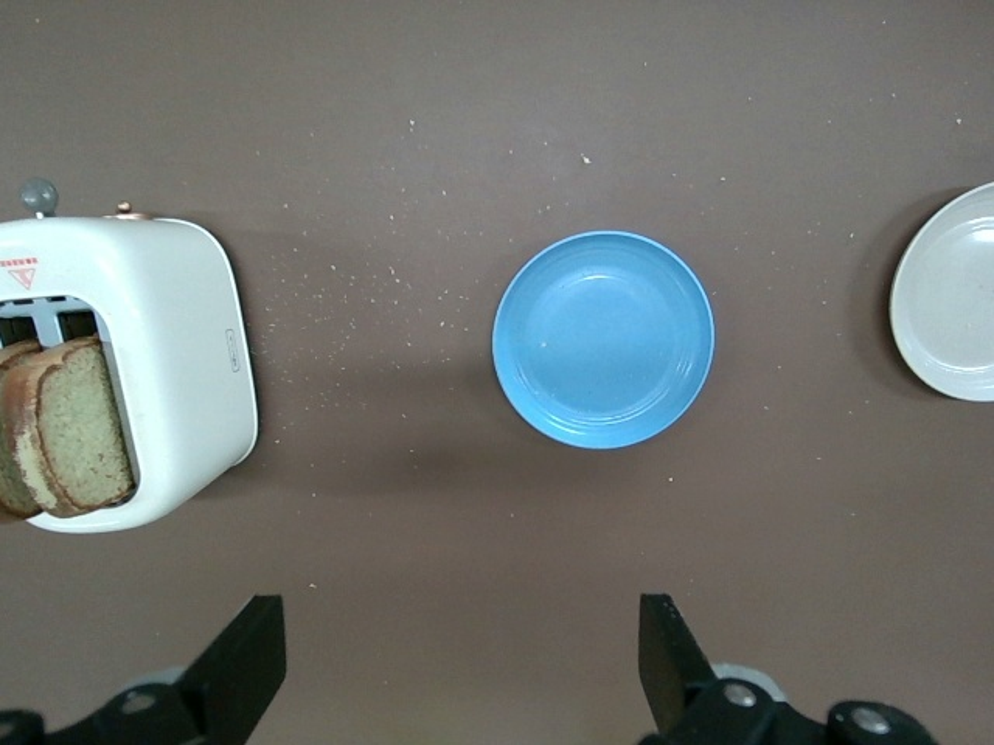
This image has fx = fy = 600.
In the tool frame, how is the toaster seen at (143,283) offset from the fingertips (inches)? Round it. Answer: Measured from the fingertips in the gripper's frame, the toaster seen at (143,283) lies 9 inches to the left, 4 inches up and 10 inches forward.
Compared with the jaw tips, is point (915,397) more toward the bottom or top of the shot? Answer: Point (915,397) is nearer the top of the shot than the jaw tips.
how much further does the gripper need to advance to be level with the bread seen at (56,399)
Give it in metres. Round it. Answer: It's 0.20 metres.
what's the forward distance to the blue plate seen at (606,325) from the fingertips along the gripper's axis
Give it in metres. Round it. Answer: 0.39 metres or so.
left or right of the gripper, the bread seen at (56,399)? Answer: Confirmed: left.
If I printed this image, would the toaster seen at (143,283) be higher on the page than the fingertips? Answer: Yes.
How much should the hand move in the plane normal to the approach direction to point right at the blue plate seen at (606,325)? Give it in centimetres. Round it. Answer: Go 10 centimetres to the right and 8 centimetres up.
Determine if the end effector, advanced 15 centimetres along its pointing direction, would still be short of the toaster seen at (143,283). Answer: Yes
